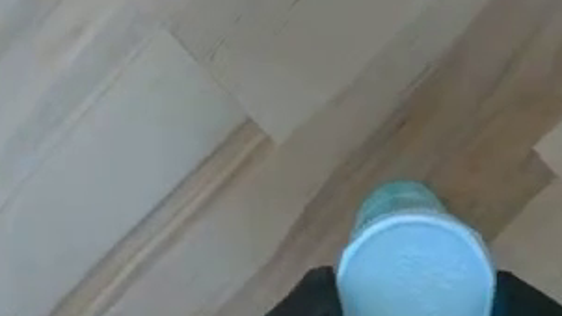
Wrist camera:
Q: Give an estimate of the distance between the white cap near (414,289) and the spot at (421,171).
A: 6.3 centimetres
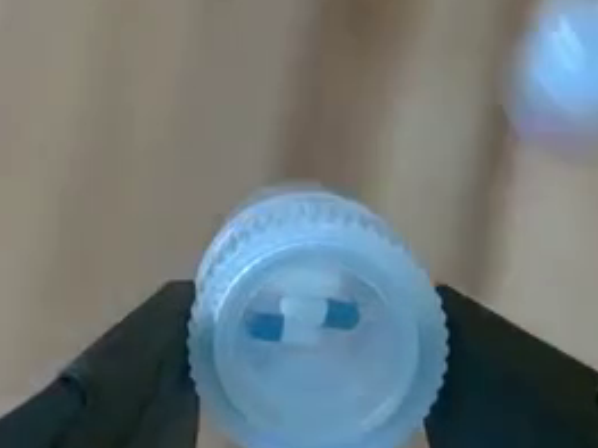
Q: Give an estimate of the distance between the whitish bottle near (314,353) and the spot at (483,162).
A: 20.2 centimetres
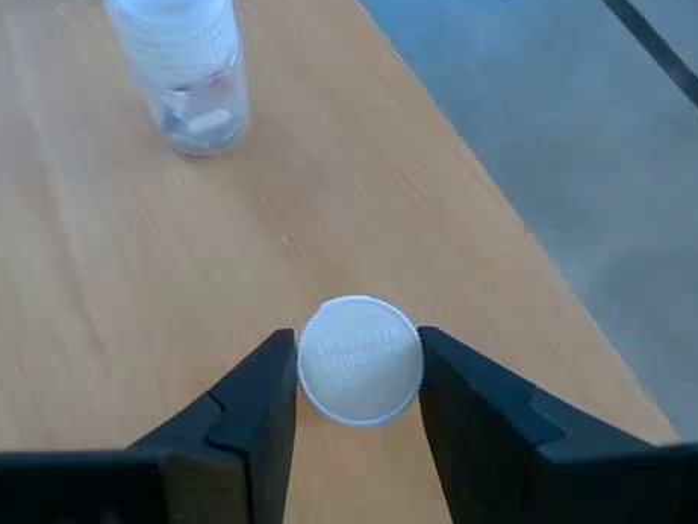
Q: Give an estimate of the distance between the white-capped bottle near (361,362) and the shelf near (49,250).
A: 11.8 centimetres
